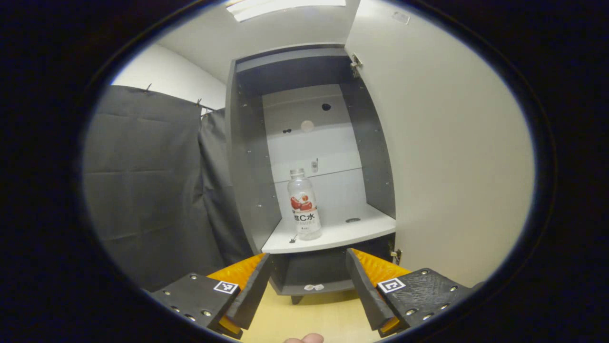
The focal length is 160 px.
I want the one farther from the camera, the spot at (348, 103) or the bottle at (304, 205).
the spot at (348, 103)

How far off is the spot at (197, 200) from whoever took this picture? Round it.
89 cm

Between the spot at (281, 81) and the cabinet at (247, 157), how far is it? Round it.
40 cm

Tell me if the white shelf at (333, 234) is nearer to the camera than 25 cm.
no

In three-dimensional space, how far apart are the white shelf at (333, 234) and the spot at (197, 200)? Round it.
98 cm

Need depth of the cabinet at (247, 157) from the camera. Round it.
40 cm

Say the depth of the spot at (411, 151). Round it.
23 cm

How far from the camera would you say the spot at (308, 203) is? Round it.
37 cm

